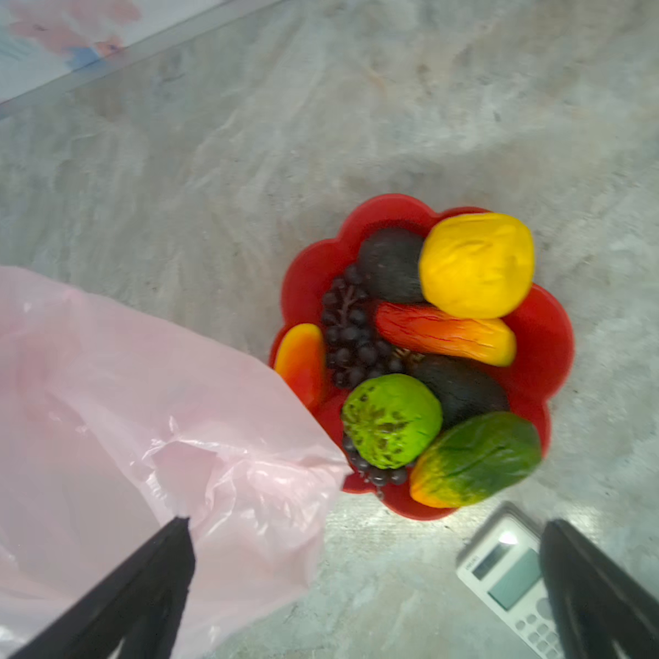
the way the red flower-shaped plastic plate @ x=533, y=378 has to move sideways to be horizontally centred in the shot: left.
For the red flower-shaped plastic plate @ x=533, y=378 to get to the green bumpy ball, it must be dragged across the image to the left.
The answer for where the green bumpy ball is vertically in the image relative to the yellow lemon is down.
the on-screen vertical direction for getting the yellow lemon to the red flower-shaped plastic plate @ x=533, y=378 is down
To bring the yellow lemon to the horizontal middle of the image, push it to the left.
